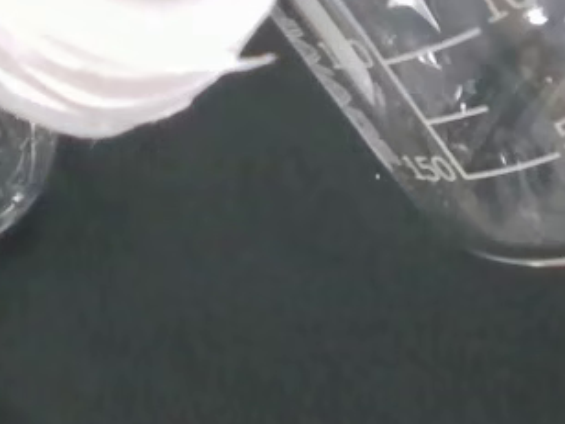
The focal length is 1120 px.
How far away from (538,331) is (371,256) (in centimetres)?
5.6

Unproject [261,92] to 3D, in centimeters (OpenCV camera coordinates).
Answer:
(-0.6, -3.4, 32.5)

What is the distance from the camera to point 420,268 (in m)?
0.319

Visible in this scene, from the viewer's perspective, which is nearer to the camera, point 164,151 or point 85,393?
point 85,393

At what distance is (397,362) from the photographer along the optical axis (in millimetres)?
305

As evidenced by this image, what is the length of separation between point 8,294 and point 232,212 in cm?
6.2

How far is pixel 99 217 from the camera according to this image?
0.294 metres

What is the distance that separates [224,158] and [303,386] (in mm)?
67

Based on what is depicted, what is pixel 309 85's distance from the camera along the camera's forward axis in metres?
0.331

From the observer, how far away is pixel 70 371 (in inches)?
10.88

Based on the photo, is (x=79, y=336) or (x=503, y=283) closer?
(x=79, y=336)

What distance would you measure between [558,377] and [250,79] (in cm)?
12.4

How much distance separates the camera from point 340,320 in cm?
30.4

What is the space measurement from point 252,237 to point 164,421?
0.184ft

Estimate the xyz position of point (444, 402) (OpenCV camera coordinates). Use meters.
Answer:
(0.044, 0.053, 0.304)

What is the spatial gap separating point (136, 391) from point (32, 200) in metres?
0.055

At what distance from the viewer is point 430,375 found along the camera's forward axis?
0.306 m

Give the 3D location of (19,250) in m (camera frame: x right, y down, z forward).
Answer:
(-0.064, 0.010, 0.284)

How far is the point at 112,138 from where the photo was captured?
30.4 centimetres

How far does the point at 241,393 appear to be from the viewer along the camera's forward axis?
287 mm
